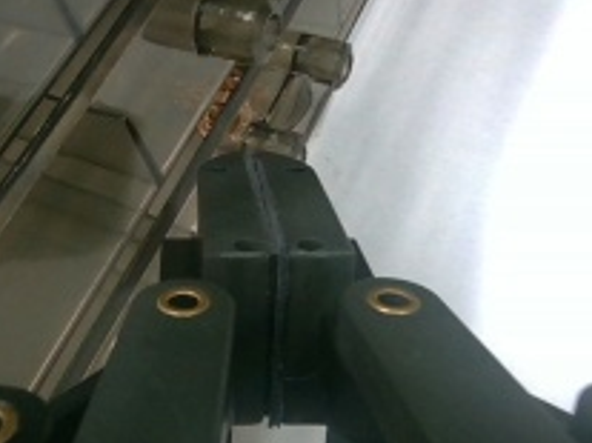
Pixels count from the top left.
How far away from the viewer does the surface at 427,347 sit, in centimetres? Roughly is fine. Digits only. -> 7
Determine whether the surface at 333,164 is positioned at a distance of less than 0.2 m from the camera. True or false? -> True
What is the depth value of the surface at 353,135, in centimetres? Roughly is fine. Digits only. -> 15
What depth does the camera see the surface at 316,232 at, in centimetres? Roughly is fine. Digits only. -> 8
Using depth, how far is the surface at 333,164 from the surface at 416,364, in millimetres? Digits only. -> 89
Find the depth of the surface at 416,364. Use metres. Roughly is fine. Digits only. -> 0.07
